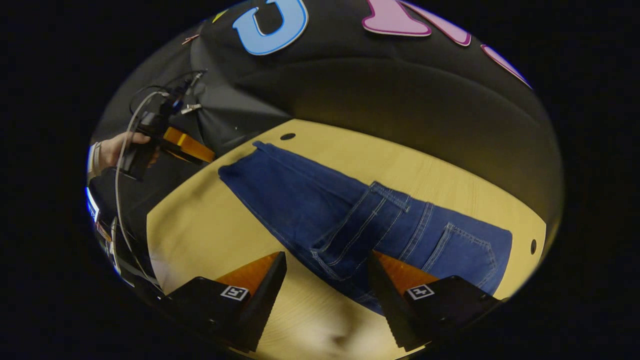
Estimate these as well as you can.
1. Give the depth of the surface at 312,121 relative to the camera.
572mm
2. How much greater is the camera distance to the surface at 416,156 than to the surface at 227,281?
268mm
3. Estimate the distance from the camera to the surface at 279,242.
233mm
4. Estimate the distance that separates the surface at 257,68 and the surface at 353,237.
663mm
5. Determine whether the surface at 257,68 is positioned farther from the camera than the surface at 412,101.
yes
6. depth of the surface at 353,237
185mm
